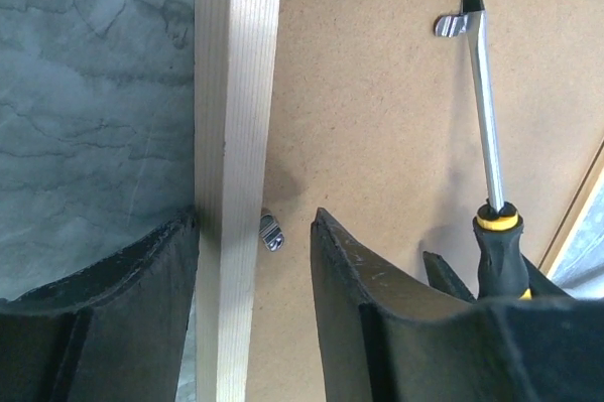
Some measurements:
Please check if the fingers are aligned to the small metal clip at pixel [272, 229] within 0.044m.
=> Yes.
